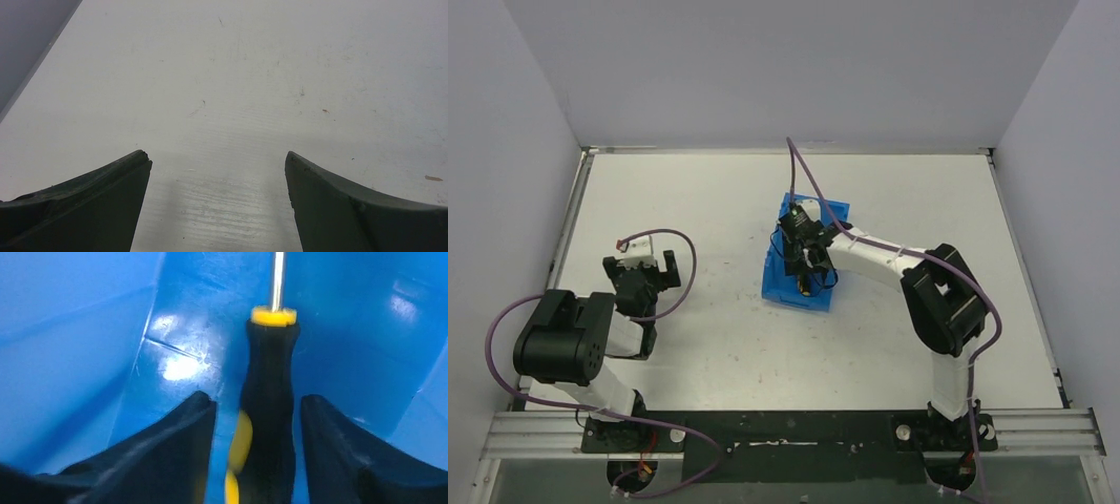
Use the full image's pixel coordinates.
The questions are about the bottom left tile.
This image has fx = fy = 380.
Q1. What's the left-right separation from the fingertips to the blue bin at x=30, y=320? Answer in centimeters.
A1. left by 4.9 centimeters

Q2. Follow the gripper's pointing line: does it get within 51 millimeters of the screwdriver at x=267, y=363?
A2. yes

